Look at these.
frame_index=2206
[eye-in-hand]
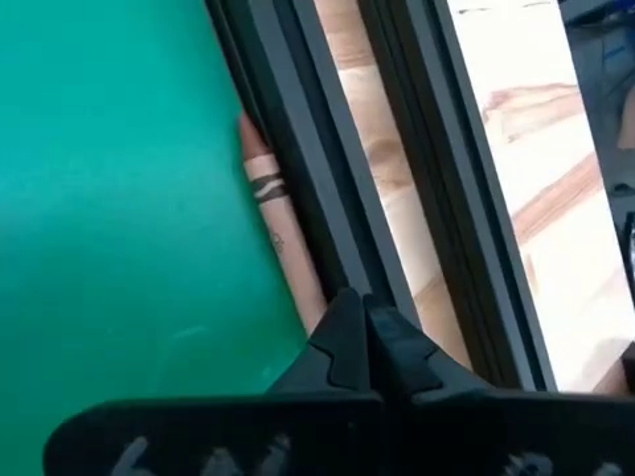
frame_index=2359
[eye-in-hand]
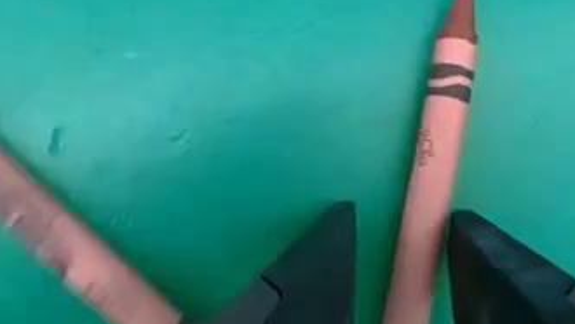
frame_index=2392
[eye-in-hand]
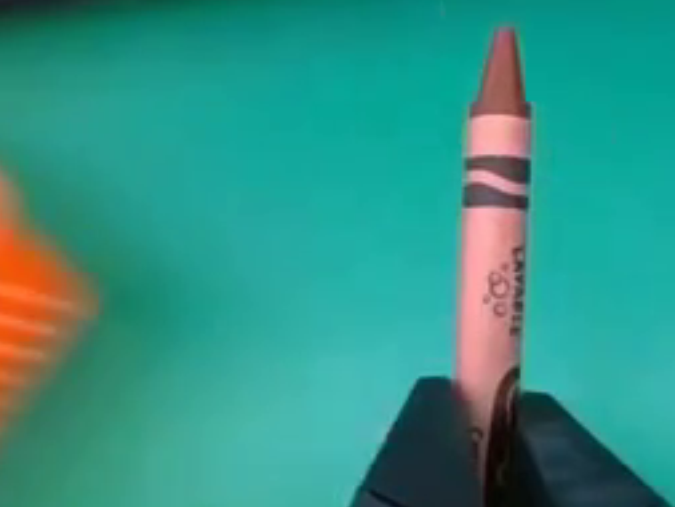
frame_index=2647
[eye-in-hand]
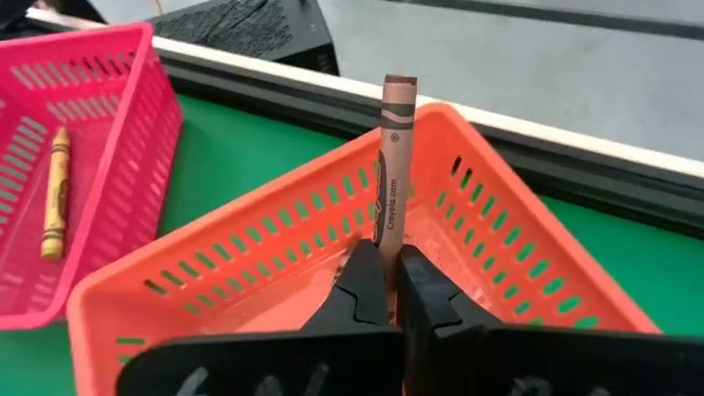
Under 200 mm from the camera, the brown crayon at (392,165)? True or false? true
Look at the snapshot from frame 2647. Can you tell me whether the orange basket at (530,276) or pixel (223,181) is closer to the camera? the orange basket at (530,276)
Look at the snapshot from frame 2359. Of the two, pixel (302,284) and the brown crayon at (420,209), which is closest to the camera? pixel (302,284)
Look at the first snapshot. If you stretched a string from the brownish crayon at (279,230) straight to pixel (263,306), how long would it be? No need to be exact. 21 mm
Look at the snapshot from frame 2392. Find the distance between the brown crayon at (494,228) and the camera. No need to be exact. 102 mm
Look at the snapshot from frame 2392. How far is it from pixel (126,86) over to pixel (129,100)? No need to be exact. 4 mm
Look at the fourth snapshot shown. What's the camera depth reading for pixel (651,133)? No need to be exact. 1059 mm
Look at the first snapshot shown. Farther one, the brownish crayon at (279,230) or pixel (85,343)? the brownish crayon at (279,230)
